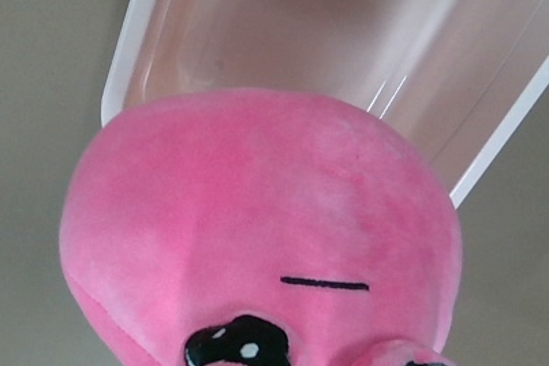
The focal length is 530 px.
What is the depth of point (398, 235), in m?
0.21
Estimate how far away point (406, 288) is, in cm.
19.6
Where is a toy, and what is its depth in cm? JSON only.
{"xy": [262, 245], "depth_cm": 18.9}
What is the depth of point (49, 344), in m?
0.60
